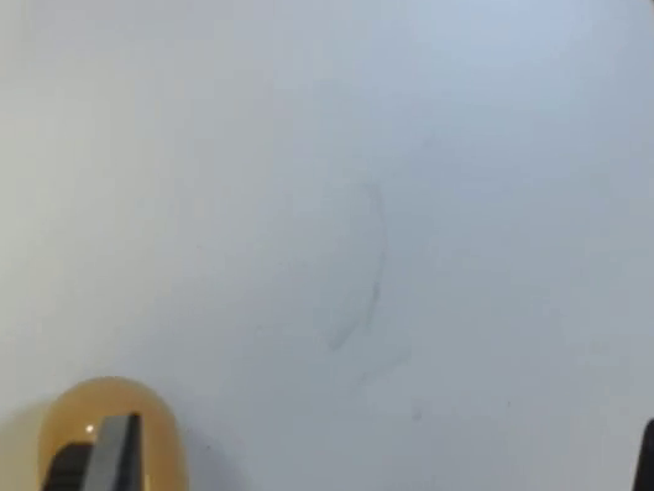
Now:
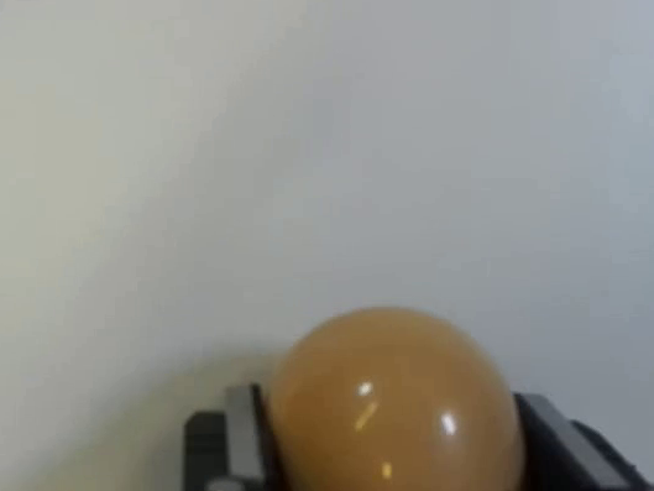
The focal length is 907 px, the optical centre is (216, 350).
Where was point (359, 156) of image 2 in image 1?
[0, 300]
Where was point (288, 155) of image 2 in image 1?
out of view
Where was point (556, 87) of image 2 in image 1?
[112, 237]
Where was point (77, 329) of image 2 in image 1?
out of view
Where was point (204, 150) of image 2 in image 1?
out of view
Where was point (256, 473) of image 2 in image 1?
on the gripper
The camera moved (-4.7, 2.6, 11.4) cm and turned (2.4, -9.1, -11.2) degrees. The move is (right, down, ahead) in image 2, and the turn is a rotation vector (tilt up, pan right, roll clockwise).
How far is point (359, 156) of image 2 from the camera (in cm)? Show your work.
Match in image 1: (0, 300)
Lens distortion: small
With the camera's turn undone = (0, 300) rotated by (-2.4, 9.1, 11.2) degrees = (157, 313)
Parallax in x = 157 - 359 = -202 px
Pixels from centre = 157 - 216 = -59 px
Depth = (focal length × move right - pixels from centre × move ahead) / parallax = (907 × (-4.7) - (-59) × 11.4) / (-202) = (-4262.9 - (-672.6)) / (-202) = -3590.3 / (-202) = 17.8 cm
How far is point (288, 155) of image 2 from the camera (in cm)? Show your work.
Match in image 1: out of view, so can't triangulate
Estimated depth ≈ 17.8 cm
